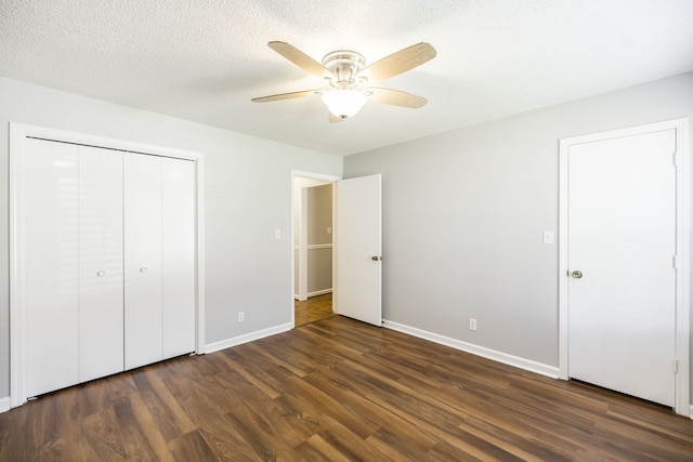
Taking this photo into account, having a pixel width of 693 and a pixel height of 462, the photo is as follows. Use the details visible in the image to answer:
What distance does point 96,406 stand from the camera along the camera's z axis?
219 cm

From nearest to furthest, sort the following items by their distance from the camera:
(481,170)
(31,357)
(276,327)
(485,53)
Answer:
(485,53)
(31,357)
(481,170)
(276,327)

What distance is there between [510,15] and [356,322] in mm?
3573

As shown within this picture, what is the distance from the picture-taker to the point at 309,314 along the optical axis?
14.8 ft

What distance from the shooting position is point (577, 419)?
204 cm

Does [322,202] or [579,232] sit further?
[322,202]

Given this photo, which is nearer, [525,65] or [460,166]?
[525,65]

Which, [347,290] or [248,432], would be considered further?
[347,290]

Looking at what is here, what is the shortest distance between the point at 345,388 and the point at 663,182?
9.14ft

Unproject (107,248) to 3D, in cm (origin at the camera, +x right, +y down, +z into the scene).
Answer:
(-202, 15, 257)

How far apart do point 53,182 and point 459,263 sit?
144 inches

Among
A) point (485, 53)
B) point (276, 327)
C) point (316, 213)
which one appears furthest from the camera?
point (316, 213)

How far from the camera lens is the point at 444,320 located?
3377 mm

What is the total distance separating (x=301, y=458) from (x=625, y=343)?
2.49m

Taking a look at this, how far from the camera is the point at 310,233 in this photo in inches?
216

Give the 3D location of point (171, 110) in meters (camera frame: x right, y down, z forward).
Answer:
(-1.58, -1.09, 2.74)

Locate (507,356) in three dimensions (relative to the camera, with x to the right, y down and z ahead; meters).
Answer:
(1.54, 1.20, 2.90)

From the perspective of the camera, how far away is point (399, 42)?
5.65 ft

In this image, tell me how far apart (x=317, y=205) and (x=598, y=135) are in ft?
13.5

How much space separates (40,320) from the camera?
2283 millimetres

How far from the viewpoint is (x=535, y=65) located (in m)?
1.98

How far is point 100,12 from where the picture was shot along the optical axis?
148cm

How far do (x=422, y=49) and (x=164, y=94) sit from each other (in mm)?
2084
